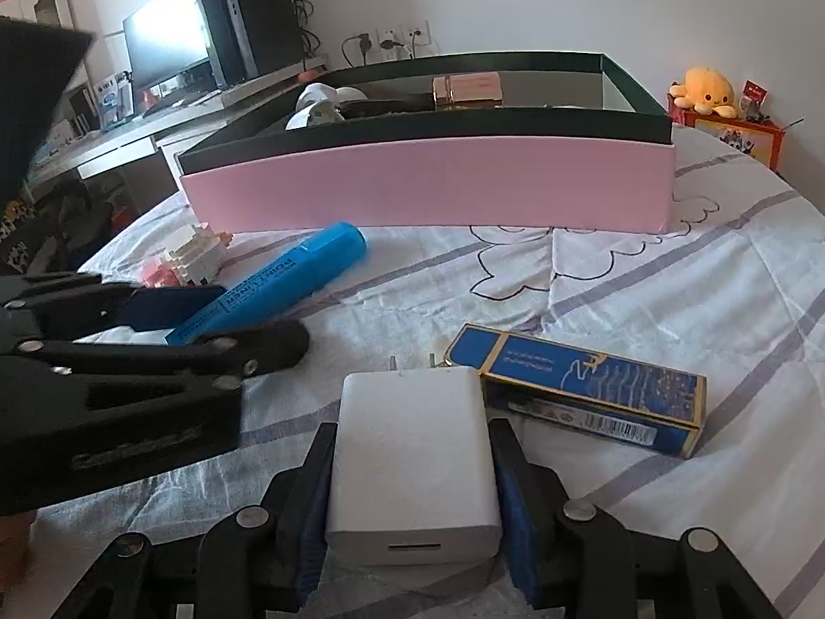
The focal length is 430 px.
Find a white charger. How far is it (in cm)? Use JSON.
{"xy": [414, 464], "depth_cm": 9.5}
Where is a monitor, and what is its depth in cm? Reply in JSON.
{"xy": [167, 32], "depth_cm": 110.5}
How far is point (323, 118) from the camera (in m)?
0.246
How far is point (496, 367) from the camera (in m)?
0.122
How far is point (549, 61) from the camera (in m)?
0.322
